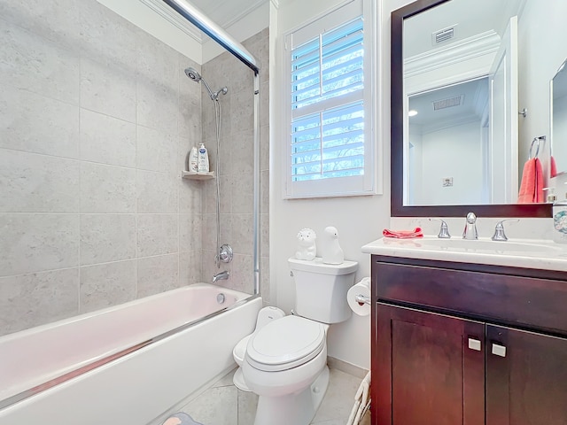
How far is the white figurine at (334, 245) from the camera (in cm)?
140.6
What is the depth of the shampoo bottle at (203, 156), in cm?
200.8
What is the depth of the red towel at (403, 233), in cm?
120.2
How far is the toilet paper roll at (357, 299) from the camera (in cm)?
125.9
